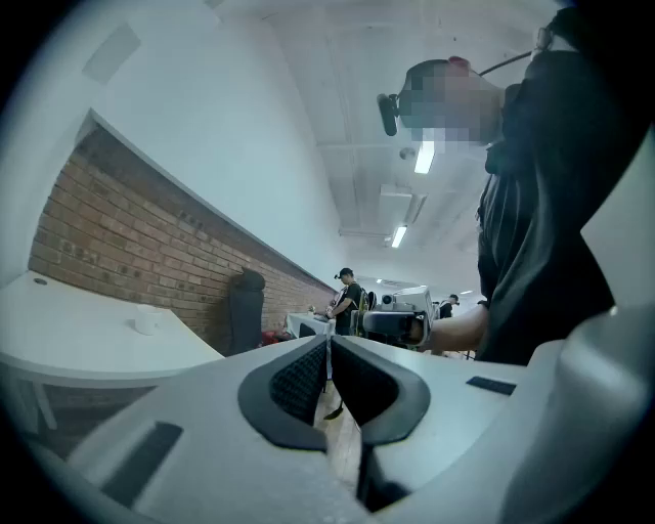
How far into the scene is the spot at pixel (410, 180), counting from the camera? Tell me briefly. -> The spot at pixel (410, 180) lies at roughly 83.5 in from the camera.
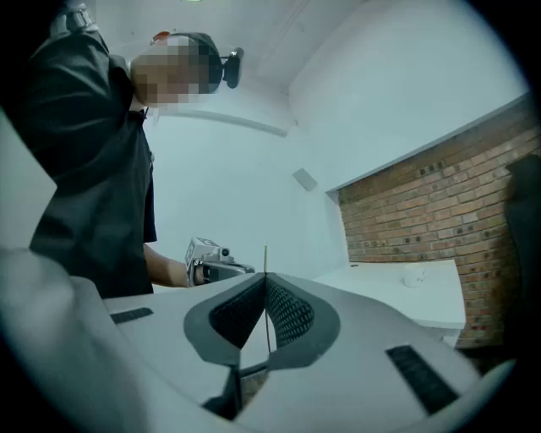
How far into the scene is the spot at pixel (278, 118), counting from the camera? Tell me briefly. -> The spot at pixel (278, 118) lies at roughly 47.9 in from the camera.
